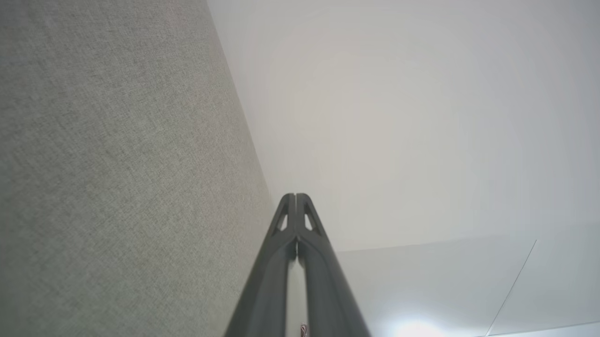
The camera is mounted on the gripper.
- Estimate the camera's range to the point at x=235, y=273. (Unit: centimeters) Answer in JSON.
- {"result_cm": 26.3}
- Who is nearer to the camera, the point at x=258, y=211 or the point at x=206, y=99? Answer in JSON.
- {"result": "point at x=206, y=99"}
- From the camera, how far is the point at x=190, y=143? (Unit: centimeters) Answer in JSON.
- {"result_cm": 22.8}
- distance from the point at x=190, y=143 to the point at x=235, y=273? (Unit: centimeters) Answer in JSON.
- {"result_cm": 15.5}
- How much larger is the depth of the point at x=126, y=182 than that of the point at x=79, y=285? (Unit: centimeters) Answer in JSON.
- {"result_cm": 3.4}
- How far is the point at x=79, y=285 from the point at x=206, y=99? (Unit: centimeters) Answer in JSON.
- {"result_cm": 20.6}
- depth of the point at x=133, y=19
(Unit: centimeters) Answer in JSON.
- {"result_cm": 18.4}
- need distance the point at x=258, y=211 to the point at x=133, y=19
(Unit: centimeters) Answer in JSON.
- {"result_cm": 27.2}
